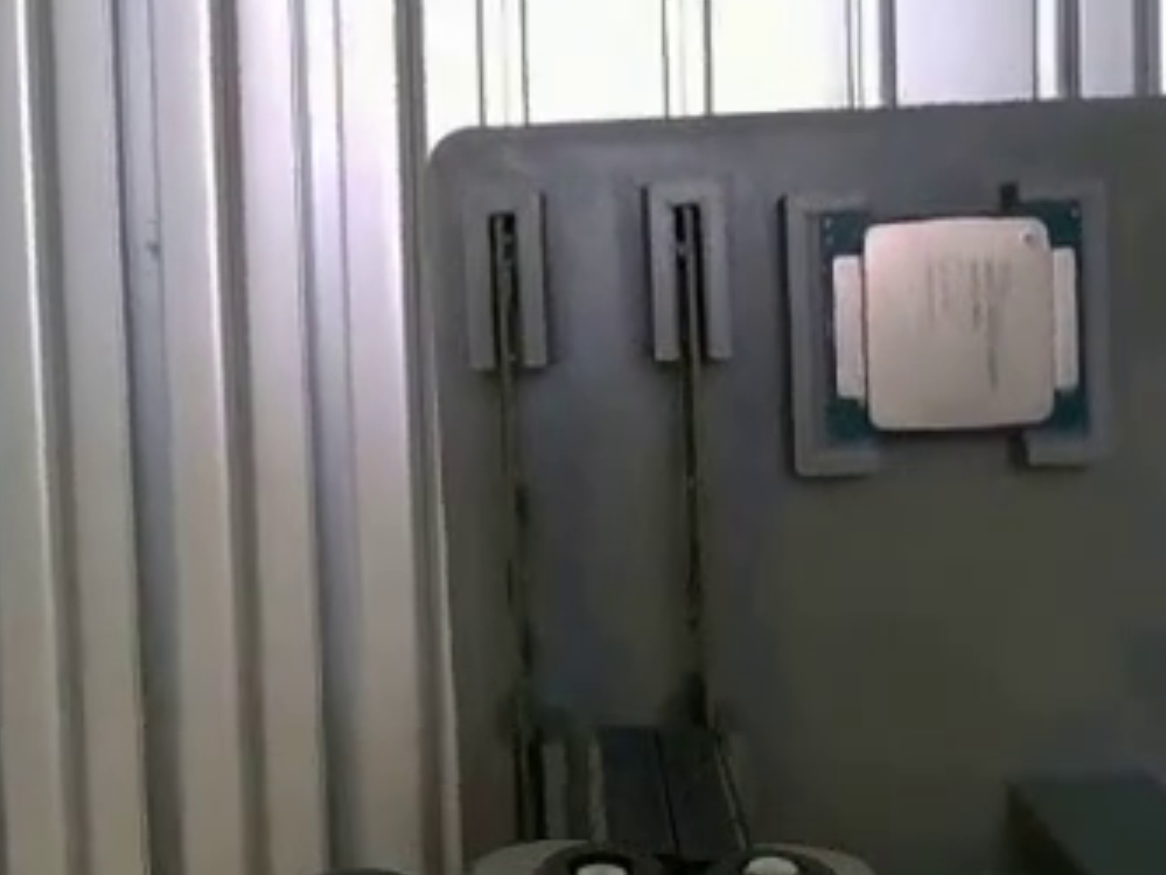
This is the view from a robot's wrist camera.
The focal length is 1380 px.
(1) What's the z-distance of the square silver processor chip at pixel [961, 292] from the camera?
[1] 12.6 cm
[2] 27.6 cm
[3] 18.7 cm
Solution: [2]
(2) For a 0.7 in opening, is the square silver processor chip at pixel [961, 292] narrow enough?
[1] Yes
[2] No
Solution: [2]
